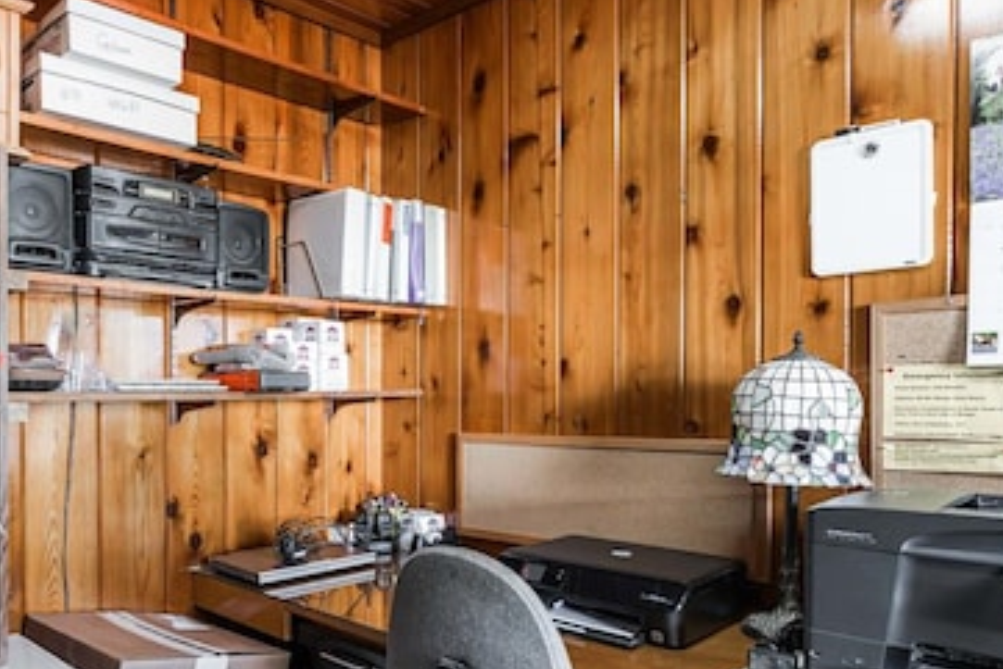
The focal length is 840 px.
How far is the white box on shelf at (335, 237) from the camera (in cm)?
233.2
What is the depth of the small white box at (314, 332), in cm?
245.0
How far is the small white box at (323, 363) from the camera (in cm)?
245.9
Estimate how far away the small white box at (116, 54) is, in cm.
190.6
